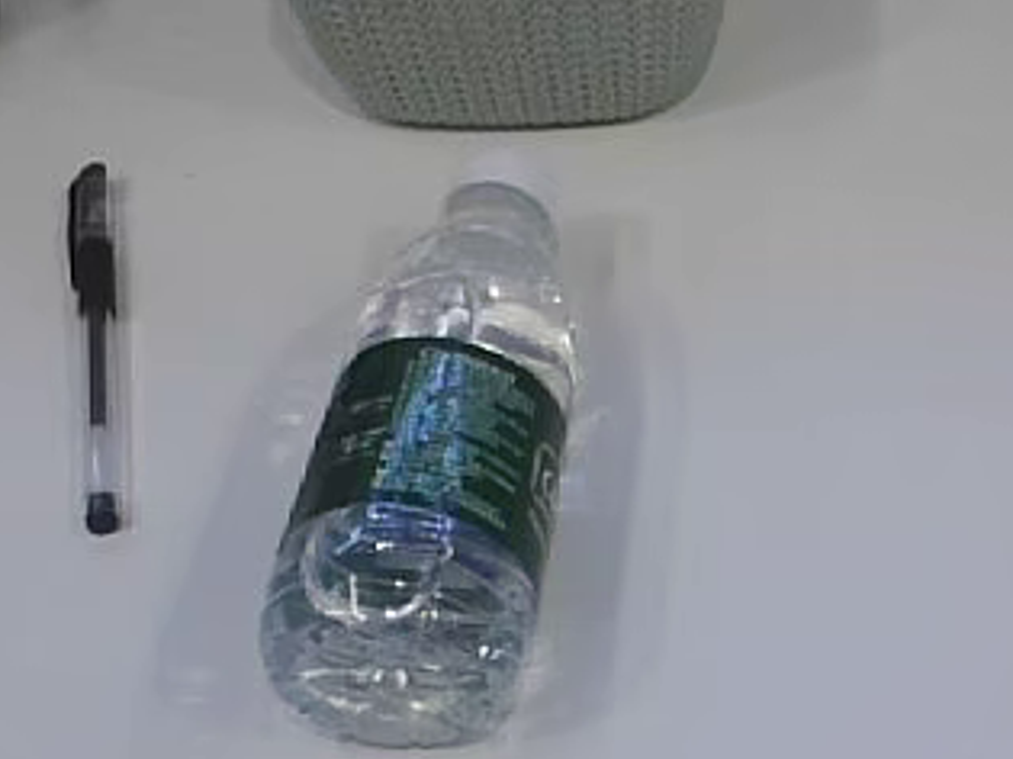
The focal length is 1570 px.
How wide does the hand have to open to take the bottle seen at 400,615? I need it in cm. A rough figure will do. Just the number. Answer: 6
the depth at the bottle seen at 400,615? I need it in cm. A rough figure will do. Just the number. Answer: 34
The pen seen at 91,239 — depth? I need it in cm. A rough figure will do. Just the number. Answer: 49
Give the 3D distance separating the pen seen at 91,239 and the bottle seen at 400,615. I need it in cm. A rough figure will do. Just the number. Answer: 22
